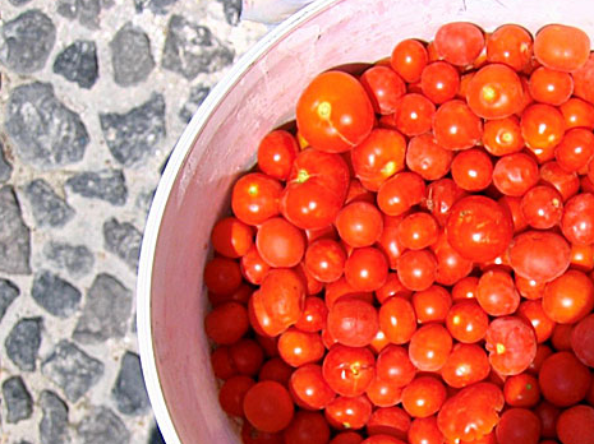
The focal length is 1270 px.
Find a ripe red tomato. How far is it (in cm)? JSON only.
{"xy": [334, 112], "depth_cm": 61.2}
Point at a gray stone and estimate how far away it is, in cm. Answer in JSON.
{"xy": [4, 235], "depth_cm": 76.2}
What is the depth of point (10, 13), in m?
0.759
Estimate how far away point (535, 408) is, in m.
0.658
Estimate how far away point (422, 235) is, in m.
0.639
